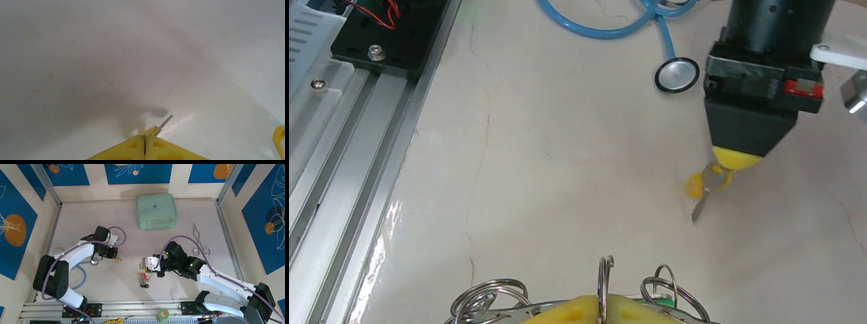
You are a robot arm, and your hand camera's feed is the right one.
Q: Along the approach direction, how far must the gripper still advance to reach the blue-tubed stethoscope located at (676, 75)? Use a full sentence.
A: The fingertips would come level with the blue-tubed stethoscope located at (676, 75) after a forward move of 33.0 centimetres.
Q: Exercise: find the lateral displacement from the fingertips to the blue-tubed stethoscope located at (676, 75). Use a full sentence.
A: The off-center distance of the blue-tubed stethoscope located at (676, 75) from the gripper centerline is 7.7 centimetres right.
